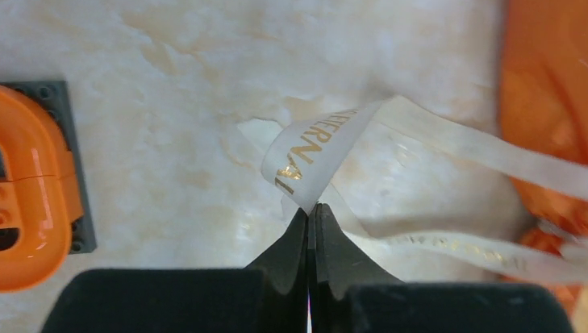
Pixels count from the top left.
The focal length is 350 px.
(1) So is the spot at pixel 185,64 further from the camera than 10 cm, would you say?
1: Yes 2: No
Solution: 1
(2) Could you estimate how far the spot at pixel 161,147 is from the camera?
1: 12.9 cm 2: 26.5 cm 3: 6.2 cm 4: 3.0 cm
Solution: 2
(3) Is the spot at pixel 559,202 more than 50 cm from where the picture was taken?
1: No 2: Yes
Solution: 1
